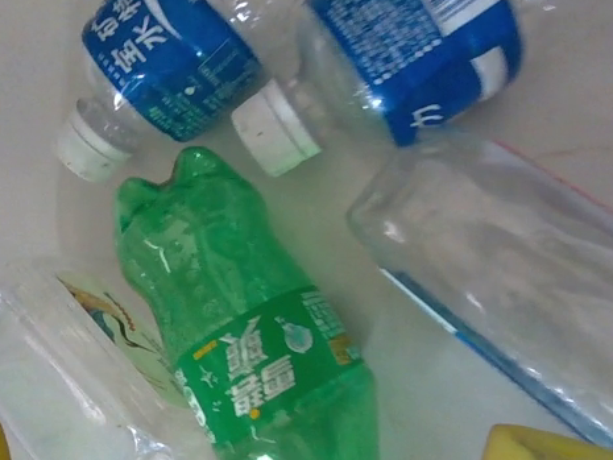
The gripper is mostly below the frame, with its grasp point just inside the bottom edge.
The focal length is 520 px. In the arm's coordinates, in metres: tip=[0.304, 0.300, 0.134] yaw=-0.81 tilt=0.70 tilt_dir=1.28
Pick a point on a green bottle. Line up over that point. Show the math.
Green bottle: pixel (274, 380)
Going straight down, the gripper lands at: (331, 399)
Gap right in the image ≈ -0.015 m
Gap up in the image ≈ 0.006 m
Image right, in the arm's axes = (cos(yaw), sin(yaw)) = (cos(-0.81), sin(-0.81)) = (0.689, -0.724)
Image up, in the arm's axes = (-sin(yaw), cos(yaw)) = (0.724, 0.689)
Move = gap right · image right + gap up · image up = -0.015 · (0.689, -0.724) + 0.006 · (0.724, 0.689) = (-0.006, 0.015) m
Goal = tip + move = (0.304, 0.300) + (-0.006, 0.015) = (0.298, 0.315) m
Length of the move = √((-0.006)² + 0.015²) = 0.016 m
Lined up before moving (within 0.02 m)? 0.016 < 0.02, so yes
